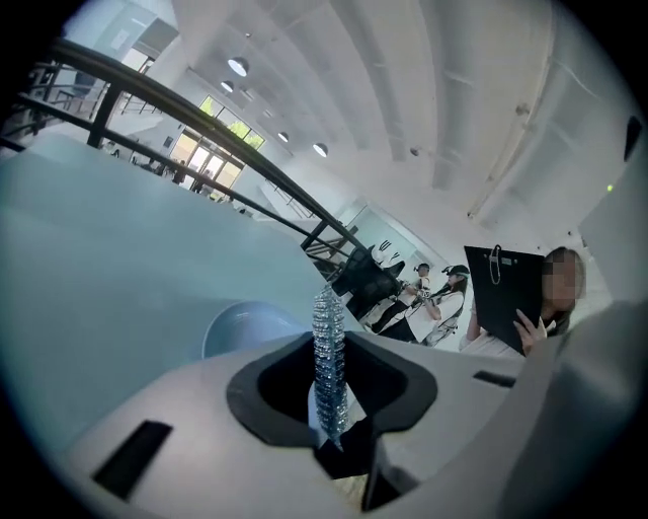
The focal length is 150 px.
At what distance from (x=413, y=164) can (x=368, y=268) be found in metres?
4.153

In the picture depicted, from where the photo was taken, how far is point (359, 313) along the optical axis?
141.2 centimetres

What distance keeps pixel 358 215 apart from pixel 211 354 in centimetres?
595.4

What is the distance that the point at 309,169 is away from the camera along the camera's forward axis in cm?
556.2

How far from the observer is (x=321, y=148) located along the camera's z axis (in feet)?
12.696

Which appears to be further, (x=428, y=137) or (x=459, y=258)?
(x=459, y=258)

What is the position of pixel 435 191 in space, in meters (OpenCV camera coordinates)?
(2.988, -1.831, 3.413)

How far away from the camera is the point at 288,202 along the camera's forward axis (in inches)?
226.04

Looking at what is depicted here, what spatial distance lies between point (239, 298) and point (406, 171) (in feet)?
16.748

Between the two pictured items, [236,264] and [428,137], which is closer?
[236,264]

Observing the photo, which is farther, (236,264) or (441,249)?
(441,249)

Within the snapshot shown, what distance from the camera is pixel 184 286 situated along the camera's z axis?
0.232 m

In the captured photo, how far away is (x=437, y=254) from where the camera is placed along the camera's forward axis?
129.35 inches

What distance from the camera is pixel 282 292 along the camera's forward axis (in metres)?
0.473

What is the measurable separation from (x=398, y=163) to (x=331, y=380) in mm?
5373

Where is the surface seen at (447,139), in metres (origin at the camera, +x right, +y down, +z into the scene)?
(2.319, -2.276, 2.002)

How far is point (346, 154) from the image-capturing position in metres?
4.844
